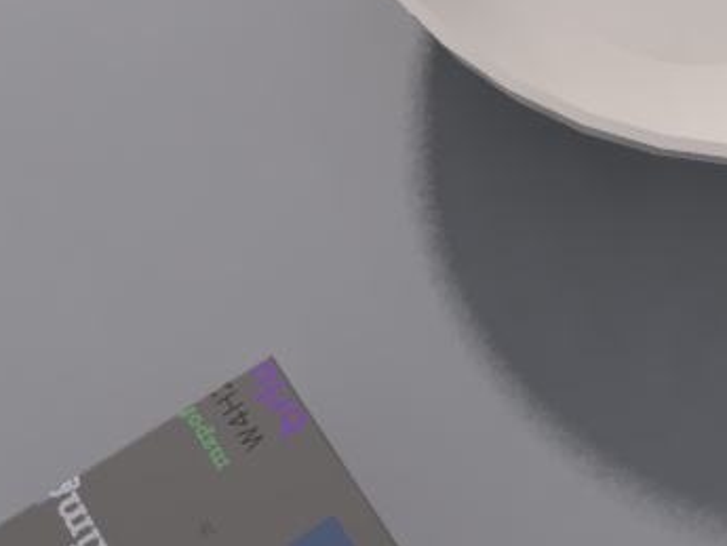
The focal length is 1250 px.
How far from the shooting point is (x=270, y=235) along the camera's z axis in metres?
0.288

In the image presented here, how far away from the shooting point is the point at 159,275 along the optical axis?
0.935 ft

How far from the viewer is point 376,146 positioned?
0.295 metres

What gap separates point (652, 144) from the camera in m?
0.232

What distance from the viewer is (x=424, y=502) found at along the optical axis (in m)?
0.263

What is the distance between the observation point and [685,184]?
0.288 meters
